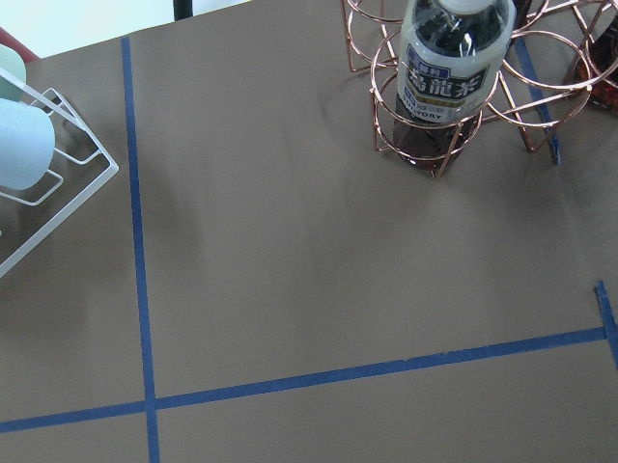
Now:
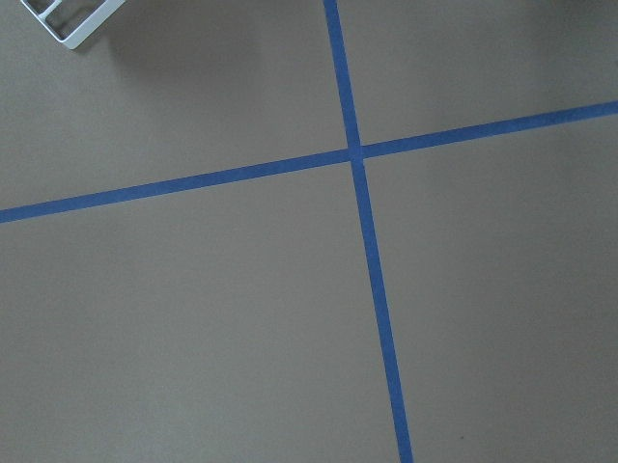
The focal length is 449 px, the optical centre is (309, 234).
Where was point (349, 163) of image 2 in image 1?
[144, 414]
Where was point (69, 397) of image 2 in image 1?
out of view
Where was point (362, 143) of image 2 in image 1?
[156, 396]
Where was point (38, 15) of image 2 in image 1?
out of view
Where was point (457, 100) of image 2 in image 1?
[233, 361]
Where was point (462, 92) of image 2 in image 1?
[237, 354]
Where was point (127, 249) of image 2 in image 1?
out of view
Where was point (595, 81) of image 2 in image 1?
[347, 347]
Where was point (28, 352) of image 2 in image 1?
out of view
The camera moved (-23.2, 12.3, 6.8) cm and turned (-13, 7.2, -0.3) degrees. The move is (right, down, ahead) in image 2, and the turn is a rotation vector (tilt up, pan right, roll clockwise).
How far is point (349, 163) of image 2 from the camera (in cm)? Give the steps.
Same point in image 1: (144, 414)
Lens distortion: small
With the camera's turn undone = (144, 414) rotated by (13, -7.2, 0.3) degrees = (89, 309)
Disparity in x = 89 − 349 = -260 px
Pixels from centre = 89 − 309 = -220 px
Depth = (focal length × move right − pixels from centre × move ahead) ÷ disparity = (449 × (-23.2) − (-220) × 6.8) ÷ (-260) = (-10416.8 − (-1496)) ÷ (-260) = -8920.8 ÷ (-260) = 34.3 cm
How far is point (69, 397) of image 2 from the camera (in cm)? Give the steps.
Same point in image 1: out of view, so can't triangulate
Estimated depth ≈ 35.4 cm
